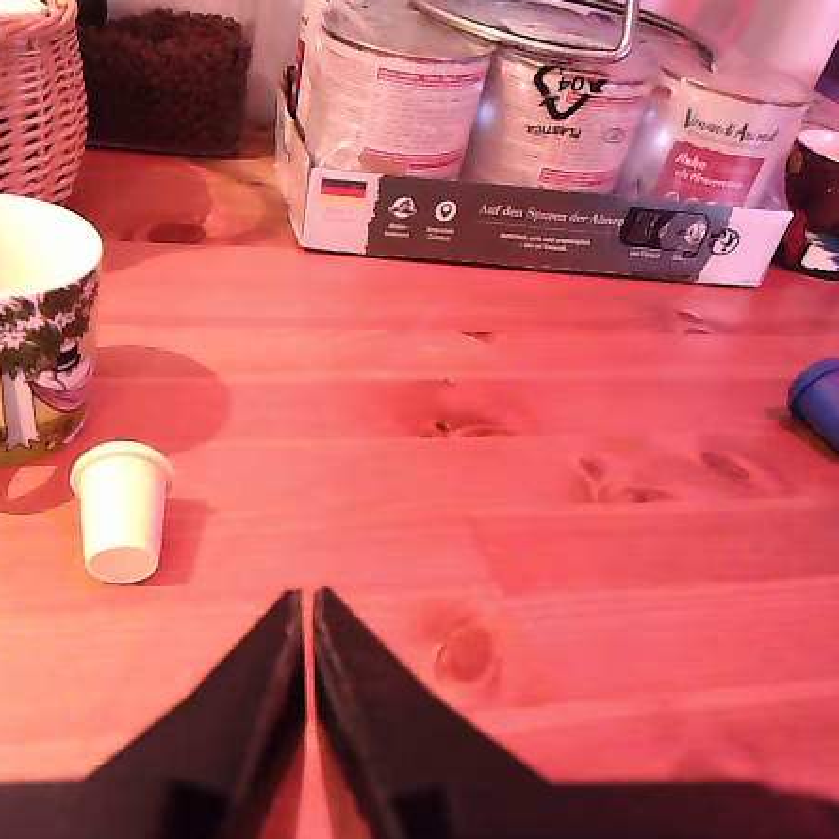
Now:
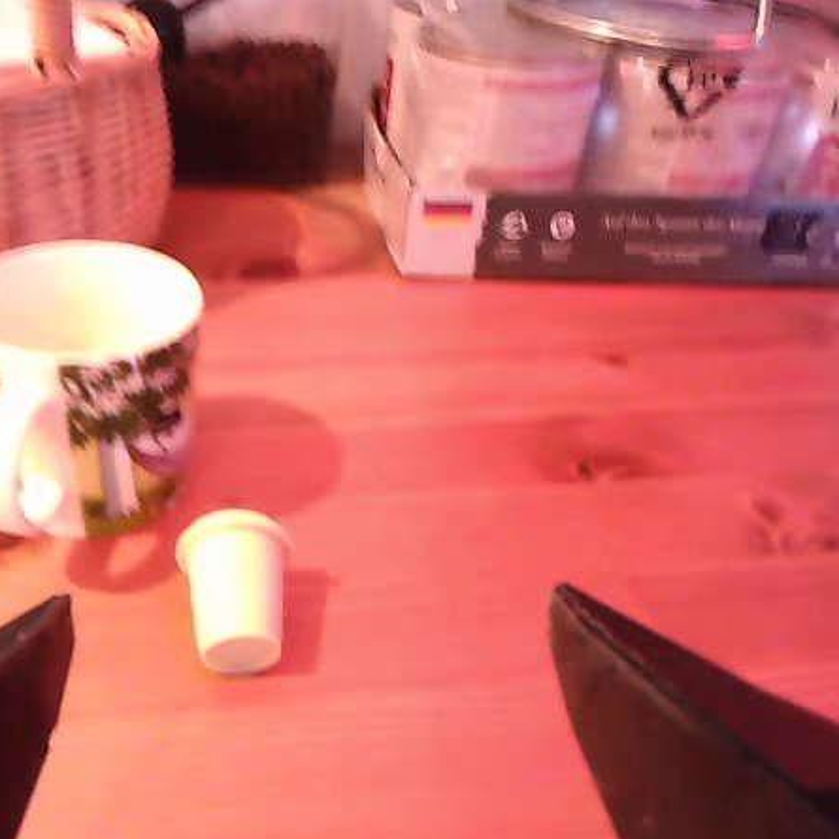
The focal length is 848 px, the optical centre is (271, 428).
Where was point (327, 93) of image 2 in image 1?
[242, 69]
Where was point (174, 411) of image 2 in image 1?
[72, 351]
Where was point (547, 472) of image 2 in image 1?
[409, 427]
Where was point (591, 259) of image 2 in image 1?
[470, 243]
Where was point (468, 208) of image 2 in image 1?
[362, 188]
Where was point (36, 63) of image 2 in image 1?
out of view
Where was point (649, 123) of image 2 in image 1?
[525, 120]
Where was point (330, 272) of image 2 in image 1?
[236, 240]
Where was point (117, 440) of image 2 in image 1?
[19, 375]
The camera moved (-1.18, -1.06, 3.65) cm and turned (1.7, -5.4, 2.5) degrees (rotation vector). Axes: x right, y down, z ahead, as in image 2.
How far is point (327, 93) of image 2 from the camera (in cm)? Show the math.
Match in image 1: (242, 69)
Lens distortion: small
Without the rotation = (242, 69) rotated by (-1.7, 5.4, -2.5) degrees = (307, 98)
Parallax in x = 307 - 327 = -20 px
Pixels from centre = 307 - 271 = 36 px
Depth = (focal length × move right - pixels from centre × move ahead) / parallax = (848 × (-1.18) - 36 × 3.65) / (-20) = (-1000.64 - 131.4) / (-20) = -1132.04 / (-20) = 56.6 cm
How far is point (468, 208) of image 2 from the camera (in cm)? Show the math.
Match in image 1: (362, 188)
Lens distortion: small
Without the rotation = (362, 188) rotated by (-1.7, 5.4, -2.5) degrees = (433, 206)
Parallax in x = 433 - 468 = -35 px
Pixels from centre = 433 - 271 = 162 px
Depth = (focal length × move right - pixels from centre × move ahead) / parallax = (848 × (-1.18) - 162 × 3.65) / (-35) = (-1000.64 - 591.3) / (-35) = -1591.94 / (-35) = 45.5 cm
